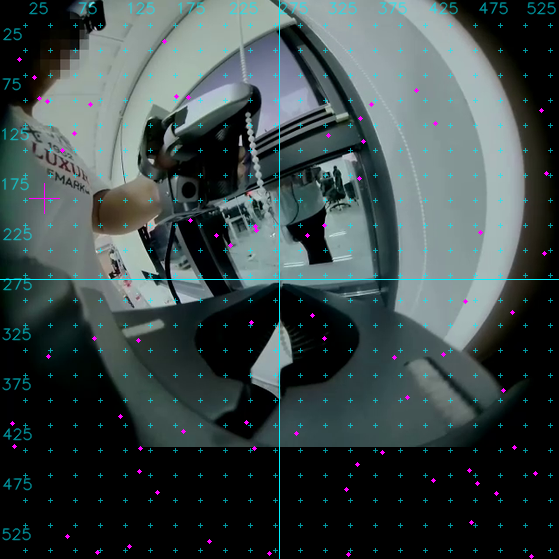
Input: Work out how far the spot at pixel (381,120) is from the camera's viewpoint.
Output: 186 millimeters
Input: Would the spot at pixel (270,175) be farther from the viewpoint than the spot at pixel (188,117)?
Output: Yes
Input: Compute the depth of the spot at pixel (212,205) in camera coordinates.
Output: 173 millimeters
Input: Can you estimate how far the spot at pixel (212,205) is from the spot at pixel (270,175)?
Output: 262 millimeters
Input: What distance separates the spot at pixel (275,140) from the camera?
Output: 354 millimeters
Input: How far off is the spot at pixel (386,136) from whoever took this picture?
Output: 197 millimeters
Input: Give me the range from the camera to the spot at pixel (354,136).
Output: 287 millimeters
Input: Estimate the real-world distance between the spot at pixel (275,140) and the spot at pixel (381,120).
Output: 277 millimeters
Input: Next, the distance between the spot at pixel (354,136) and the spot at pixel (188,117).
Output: 364 millimeters
